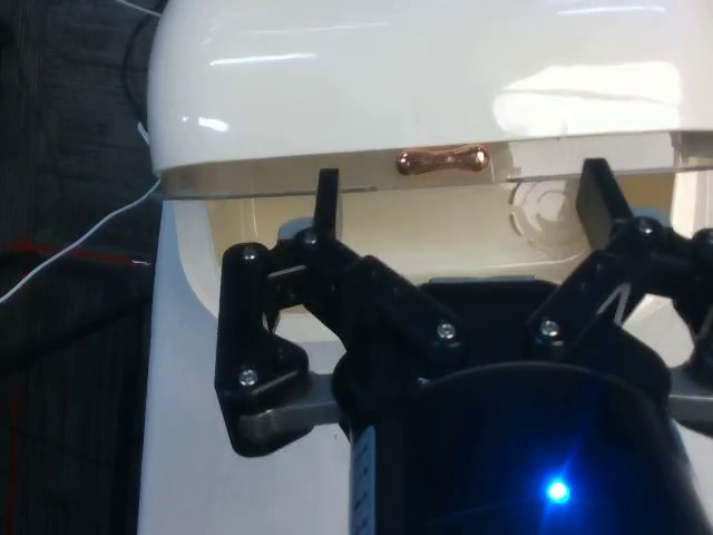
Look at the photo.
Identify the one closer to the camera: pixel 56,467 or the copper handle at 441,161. the copper handle at 441,161
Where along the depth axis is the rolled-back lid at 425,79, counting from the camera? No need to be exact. 32 cm
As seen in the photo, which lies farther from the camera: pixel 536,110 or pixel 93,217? pixel 93,217
